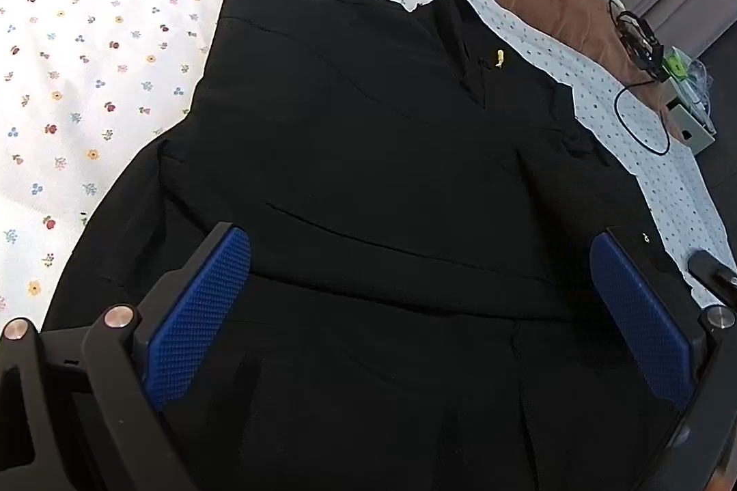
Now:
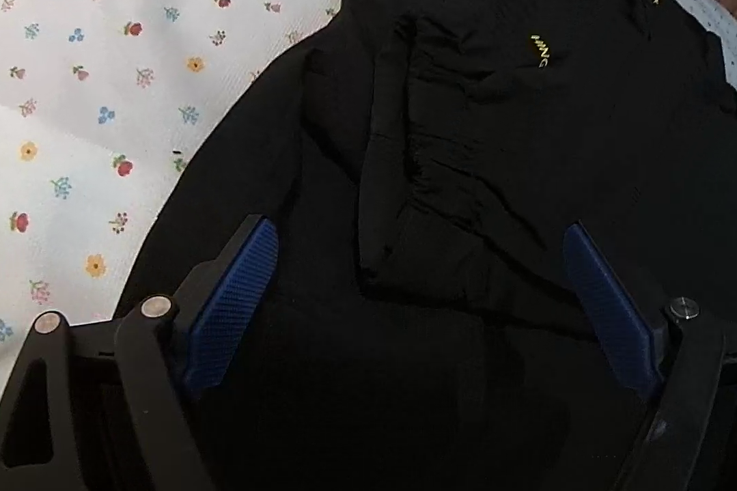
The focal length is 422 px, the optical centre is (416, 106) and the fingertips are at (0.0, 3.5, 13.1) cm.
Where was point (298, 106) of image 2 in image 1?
[156, 180]
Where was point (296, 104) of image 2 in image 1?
[155, 179]
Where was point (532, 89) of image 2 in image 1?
[359, 159]
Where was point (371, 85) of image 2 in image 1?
[208, 164]
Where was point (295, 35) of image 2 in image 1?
[159, 130]
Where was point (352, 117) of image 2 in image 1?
[194, 186]
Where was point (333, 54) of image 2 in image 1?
[181, 143]
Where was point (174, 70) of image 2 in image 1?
[79, 158]
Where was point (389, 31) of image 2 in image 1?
[224, 124]
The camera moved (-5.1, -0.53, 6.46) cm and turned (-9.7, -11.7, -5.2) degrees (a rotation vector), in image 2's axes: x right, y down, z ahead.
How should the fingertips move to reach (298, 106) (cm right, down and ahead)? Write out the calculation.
Same point in image 1: (156, 180)
Lens distortion: too large to triangulate
Depth by eye ~ 13.9 cm
Right of the camera = (x - centre x) * depth / focal length = (298 - 416) * 13.9 / 422 = -3.9 cm
Down from the camera = (y - centre y) * depth / focal length = (106 - 106) * 13.9 / 422 = 0.0 cm
Offset = (right, down, depth) - fingertips = (-3.9, 0.0, 13.9) - (0.0, 3.5, 13.1) = (-3.9, -3.5, 0.8) cm
If I closed now, would that point be between the fingertips? no
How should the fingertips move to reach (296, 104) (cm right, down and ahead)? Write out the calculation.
Same point in image 1: (155, 179)
Lens distortion: too large to triangulate
Depth by eye ~ 13.8 cm
Right of the camera = (x - centre x) * depth / focal length = (296 - 416) * 13.8 / 422 = -3.9 cm
Down from the camera = (y - centre y) * depth / focal length = (104 - 106) * 13.8 / 422 = -0.1 cm
Offset = (right, down, depth) - fingertips = (-3.9, -0.1, 13.8) - (0.0, 3.5, 13.1) = (-3.9, -3.6, 0.7) cm
If I closed now, would that point be between the fingertips? no
